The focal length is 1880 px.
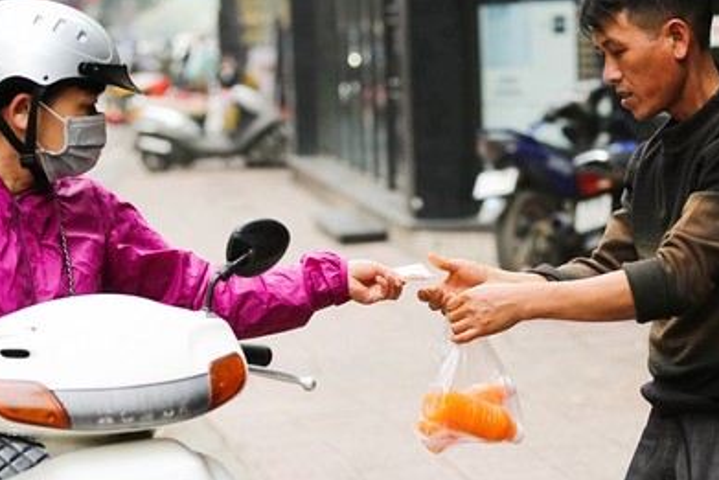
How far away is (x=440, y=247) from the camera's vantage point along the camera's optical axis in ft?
47.8

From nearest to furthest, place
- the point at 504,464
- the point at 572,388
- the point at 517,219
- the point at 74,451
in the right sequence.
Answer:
1. the point at 74,451
2. the point at 504,464
3. the point at 572,388
4. the point at 517,219

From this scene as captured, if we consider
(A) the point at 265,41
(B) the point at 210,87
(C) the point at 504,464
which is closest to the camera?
(C) the point at 504,464

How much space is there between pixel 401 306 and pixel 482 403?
871cm

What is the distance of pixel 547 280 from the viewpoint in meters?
3.57

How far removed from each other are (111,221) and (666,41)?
3.66 feet

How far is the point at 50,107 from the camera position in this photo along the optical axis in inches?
134

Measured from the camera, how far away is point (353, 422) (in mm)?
8750

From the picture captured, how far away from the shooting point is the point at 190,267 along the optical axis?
370 cm

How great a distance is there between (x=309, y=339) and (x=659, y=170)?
7.84m

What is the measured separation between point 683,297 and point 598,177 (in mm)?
7920

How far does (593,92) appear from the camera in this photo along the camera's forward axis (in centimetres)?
1264

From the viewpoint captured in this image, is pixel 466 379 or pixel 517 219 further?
pixel 517 219

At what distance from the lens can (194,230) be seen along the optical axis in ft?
59.0

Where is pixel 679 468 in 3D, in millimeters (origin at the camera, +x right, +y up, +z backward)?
(596, -425, -3475)

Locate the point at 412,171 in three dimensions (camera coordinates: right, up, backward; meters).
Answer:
(0.42, 0.54, -14.87)

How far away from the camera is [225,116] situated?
96.0 feet

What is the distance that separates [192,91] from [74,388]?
37.2 meters

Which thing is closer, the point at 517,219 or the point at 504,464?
the point at 504,464

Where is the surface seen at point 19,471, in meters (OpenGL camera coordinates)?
(-0.57, -0.39, -3.15)

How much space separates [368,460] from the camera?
25.9ft

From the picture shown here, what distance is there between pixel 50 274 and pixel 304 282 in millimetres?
499

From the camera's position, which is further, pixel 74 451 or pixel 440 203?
pixel 440 203
